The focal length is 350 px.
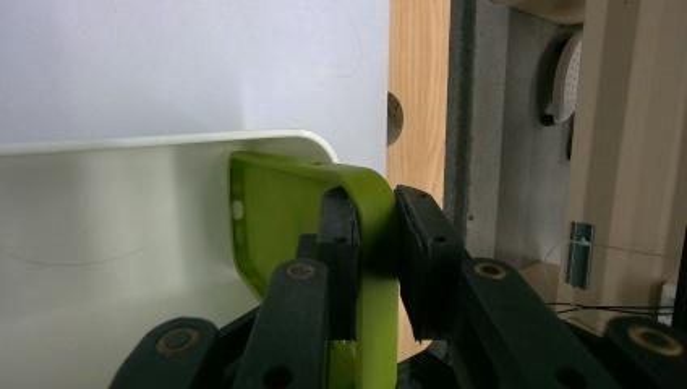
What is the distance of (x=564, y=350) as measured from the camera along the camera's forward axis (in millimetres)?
49

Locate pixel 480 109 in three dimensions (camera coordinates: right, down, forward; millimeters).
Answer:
(536, -330, 1368)

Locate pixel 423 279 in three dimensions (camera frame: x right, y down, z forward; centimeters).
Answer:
(1.7, 1.8, 7.5)

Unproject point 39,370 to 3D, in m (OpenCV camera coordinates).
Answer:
(-0.152, 0.089, 0.176)

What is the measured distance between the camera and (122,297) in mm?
193

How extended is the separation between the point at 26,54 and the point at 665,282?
132.2 cm

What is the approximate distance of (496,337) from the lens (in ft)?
0.175

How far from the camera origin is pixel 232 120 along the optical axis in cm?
21.8

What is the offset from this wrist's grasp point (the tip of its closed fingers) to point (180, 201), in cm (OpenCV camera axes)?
(-10.4, -0.2, 9.3)

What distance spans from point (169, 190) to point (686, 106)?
123.7cm

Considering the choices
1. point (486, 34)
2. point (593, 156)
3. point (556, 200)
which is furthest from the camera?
point (556, 200)

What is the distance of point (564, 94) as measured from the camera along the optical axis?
149.8cm

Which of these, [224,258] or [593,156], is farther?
[593,156]

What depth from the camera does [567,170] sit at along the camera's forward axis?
6.011 feet

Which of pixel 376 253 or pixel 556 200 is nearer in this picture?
pixel 376 253

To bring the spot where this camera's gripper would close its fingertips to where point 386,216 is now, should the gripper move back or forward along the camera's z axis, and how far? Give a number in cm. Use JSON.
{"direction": "back", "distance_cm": 1.9}

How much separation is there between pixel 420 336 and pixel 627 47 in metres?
1.304

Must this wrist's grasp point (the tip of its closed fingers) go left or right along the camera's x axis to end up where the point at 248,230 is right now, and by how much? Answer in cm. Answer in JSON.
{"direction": "left", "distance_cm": 6.7}

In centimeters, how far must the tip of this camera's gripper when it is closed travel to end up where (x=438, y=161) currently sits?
26.8

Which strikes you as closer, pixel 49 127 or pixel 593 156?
pixel 49 127

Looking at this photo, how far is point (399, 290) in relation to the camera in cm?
9.6

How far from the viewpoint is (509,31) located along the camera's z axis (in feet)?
4.653

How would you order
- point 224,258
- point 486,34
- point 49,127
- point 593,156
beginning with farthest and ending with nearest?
point 486,34 > point 593,156 > point 224,258 > point 49,127

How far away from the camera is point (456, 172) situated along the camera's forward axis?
132.9 cm

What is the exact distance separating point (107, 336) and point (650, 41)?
1.338 m

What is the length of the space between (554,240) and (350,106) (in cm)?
196.2

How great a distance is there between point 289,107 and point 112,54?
4.01 inches
